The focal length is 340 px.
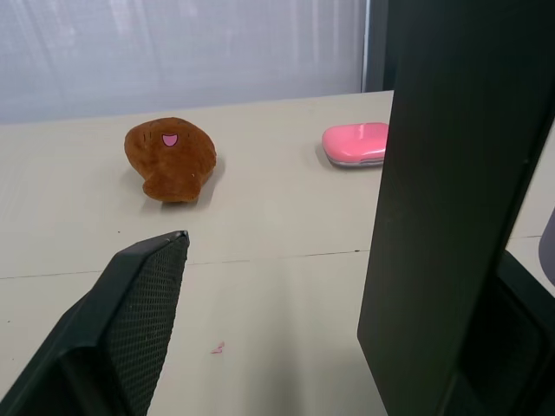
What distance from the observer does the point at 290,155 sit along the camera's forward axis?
362 mm

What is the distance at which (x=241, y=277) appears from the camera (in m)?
0.210

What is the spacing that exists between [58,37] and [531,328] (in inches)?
34.90

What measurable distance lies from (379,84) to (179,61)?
430 mm

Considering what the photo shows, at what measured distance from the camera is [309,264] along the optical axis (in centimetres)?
21.3

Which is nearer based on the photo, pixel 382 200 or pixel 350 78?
pixel 382 200

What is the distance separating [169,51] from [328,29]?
1.126 feet

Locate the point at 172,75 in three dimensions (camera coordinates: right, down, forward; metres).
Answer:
(-0.228, -0.292, 0.743)

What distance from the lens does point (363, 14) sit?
720 millimetres

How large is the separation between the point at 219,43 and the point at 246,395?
72.7 cm

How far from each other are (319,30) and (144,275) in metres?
0.781

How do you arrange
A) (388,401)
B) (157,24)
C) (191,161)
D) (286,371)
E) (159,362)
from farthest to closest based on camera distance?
(157,24) → (191,161) → (286,371) → (388,401) → (159,362)

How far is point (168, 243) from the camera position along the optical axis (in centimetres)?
8.3

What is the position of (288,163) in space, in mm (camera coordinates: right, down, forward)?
(12, -46, 346)

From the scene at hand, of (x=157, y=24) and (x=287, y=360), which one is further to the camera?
(x=157, y=24)

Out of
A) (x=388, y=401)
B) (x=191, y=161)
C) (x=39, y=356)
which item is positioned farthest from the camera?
(x=191, y=161)

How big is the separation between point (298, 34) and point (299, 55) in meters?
0.044

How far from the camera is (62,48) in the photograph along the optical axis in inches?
27.70

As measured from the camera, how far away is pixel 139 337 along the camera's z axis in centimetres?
6.5

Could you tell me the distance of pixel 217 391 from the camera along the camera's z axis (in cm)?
15.0

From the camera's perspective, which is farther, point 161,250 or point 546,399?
point 161,250

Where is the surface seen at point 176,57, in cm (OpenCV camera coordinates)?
(-21.3, -32.5, 72.5)

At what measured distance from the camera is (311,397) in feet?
0.470
